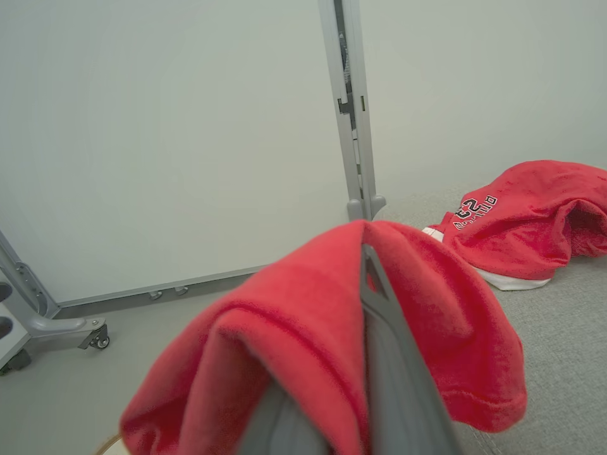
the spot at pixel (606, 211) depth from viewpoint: 0.25 m
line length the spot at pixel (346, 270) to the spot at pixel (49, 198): 1.02 m
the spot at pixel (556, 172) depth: 0.30 m
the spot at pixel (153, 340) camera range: 0.88 m
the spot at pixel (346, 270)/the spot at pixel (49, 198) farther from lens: the spot at pixel (49, 198)
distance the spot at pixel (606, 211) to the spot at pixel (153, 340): 0.98 m
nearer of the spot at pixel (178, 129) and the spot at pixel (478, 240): the spot at pixel (478, 240)
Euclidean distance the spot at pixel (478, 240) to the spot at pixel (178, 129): 0.71 m
